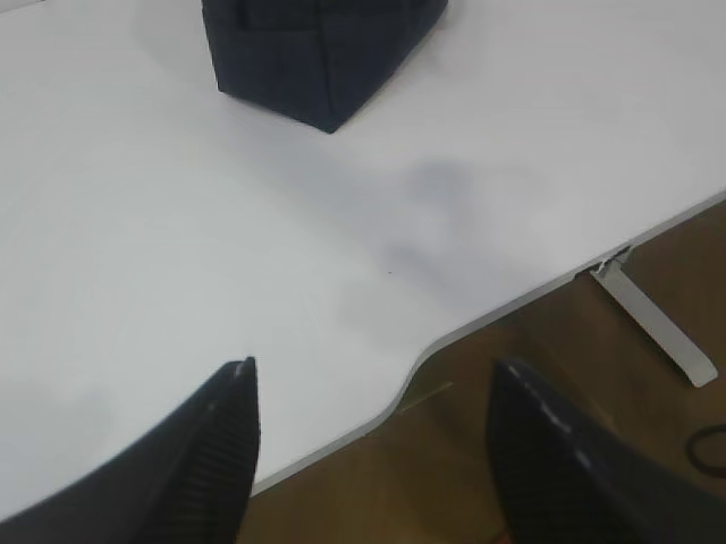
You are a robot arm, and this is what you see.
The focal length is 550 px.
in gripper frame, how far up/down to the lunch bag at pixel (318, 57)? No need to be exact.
It's 7 cm up in the gripper's frame.
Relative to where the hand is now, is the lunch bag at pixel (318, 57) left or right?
My answer: left.
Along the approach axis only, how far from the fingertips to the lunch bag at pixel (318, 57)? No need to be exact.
The lunch bag at pixel (318, 57): 33 cm.
